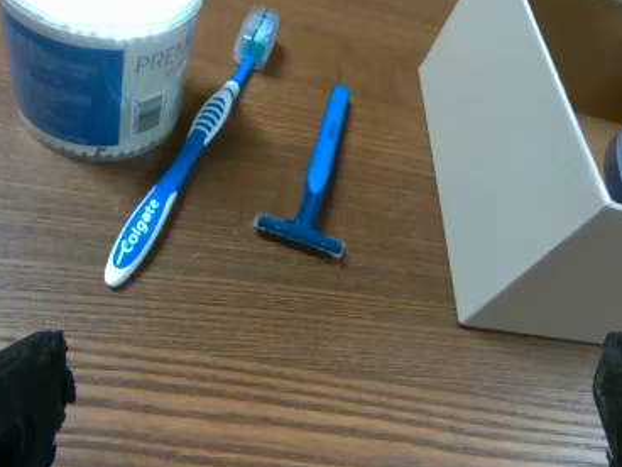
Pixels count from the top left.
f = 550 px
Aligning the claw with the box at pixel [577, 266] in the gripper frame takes 94 mm to the right and 56 mm down.
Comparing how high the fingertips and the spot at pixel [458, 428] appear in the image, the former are higher.
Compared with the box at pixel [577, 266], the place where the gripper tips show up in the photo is lower.
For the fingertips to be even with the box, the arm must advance 102 mm.
